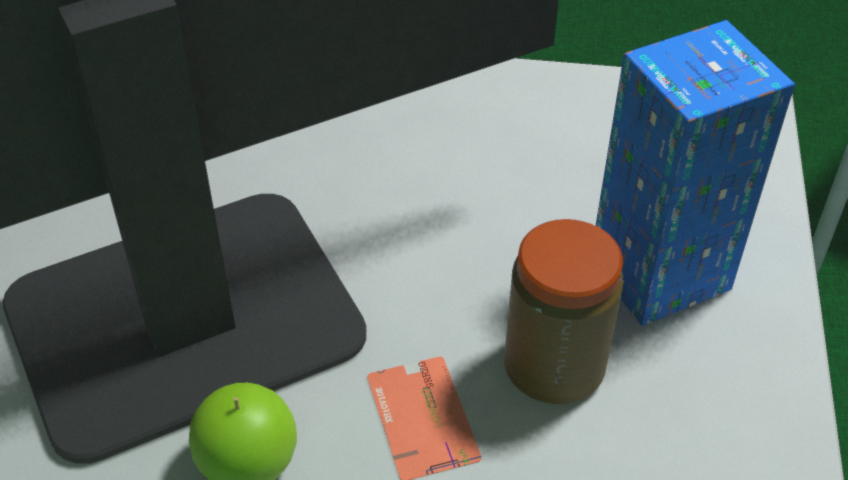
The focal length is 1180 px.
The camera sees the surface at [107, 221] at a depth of 88.9 centimeters.
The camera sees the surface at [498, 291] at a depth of 84.4 centimeters.
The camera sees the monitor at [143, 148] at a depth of 66.3 centimeters.
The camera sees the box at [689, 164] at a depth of 71.2 centimeters.
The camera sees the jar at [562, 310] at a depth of 70.7 centimeters.
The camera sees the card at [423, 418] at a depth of 77.1 centimeters.
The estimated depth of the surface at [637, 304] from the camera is 81.8 centimeters.
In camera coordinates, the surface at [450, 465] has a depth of 74.7 centimeters.
